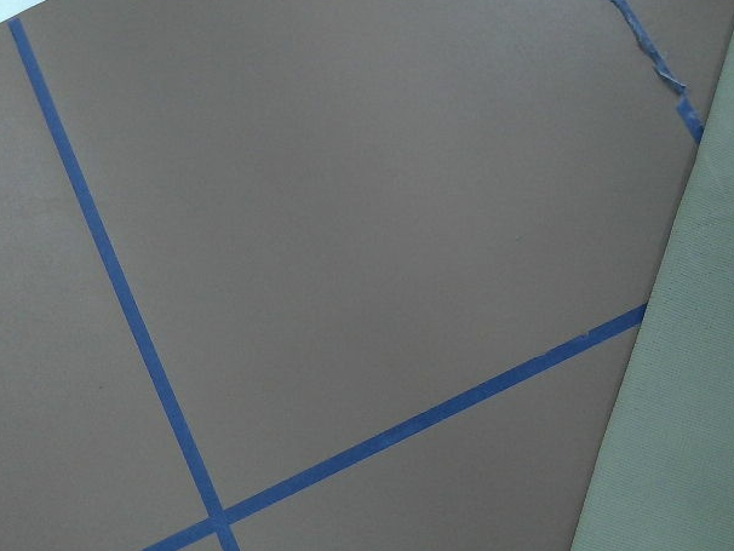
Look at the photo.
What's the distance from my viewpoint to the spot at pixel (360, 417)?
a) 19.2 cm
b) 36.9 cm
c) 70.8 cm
b

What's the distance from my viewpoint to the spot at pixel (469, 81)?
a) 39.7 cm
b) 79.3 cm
a

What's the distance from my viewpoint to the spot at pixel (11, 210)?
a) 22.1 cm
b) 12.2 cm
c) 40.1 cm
c

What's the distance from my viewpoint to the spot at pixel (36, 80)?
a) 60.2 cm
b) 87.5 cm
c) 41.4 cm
c

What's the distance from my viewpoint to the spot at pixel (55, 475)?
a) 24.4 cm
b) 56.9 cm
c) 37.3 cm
c

